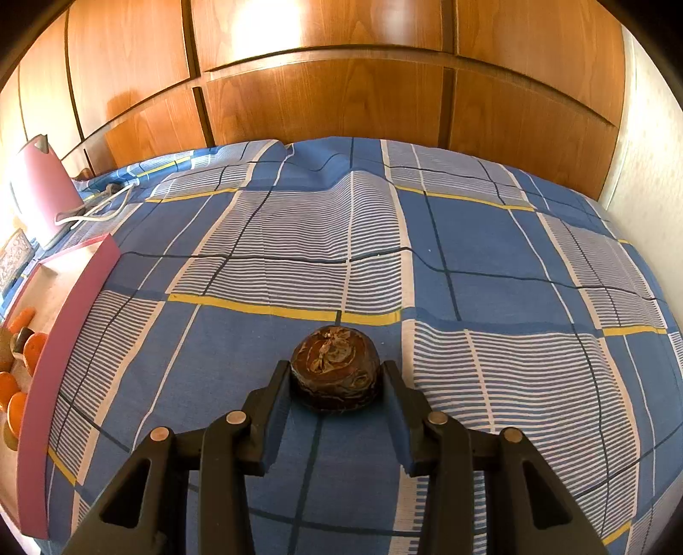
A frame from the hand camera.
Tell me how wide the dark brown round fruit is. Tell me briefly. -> Close to 0.038 metres.
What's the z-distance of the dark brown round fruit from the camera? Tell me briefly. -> The camera is 0.109 metres from the dark brown round fruit.
